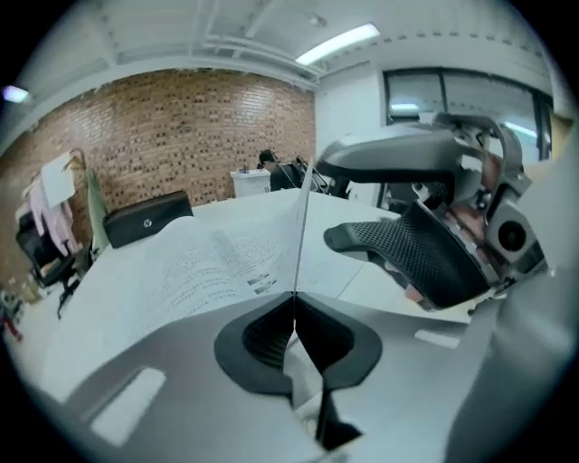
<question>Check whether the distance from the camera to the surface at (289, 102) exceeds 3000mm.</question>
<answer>Nope.</answer>
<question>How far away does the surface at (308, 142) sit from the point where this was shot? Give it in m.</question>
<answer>2.456m.</answer>
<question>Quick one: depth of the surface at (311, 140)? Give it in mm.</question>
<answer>2471mm.</answer>
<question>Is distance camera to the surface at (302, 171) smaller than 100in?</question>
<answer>Yep.</answer>
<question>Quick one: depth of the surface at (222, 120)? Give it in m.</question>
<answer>1.461m.</answer>
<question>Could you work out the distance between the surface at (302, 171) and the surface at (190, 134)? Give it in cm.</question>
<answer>156.4cm.</answer>
